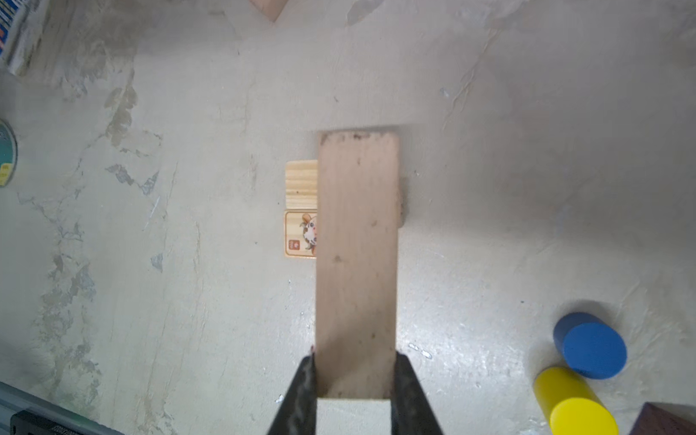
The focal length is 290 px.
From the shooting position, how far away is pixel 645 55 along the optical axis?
0.156m

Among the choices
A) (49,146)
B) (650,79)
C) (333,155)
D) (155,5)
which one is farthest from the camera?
(49,146)

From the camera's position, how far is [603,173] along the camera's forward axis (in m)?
0.165

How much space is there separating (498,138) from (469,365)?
14.2cm

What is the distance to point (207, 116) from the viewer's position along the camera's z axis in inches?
10.15

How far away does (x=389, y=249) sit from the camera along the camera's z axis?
8.5cm

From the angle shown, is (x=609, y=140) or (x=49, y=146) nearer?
(x=609, y=140)

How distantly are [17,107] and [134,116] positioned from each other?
0.649 ft

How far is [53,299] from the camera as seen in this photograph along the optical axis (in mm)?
343

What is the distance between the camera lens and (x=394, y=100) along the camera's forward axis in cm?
20.3

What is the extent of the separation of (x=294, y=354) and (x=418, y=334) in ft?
0.338

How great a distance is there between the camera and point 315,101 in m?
0.223

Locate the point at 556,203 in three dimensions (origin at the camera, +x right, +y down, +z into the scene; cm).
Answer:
(12.7, -0.8, 17.4)

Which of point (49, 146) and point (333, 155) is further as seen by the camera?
point (49, 146)

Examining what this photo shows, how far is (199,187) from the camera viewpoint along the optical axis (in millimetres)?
264

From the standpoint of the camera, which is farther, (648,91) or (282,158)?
(282,158)

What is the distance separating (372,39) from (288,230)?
14.1 centimetres

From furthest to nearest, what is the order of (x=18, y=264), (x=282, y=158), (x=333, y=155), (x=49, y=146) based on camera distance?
1. (x=18, y=264)
2. (x=49, y=146)
3. (x=282, y=158)
4. (x=333, y=155)

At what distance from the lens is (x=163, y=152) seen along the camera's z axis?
0.277 meters

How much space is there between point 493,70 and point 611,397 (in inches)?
7.82

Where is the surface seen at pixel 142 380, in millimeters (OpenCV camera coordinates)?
(-208, 155, 299)

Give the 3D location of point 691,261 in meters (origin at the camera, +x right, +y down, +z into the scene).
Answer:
(0.188, 0.022, 0.154)

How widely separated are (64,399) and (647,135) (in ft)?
1.909
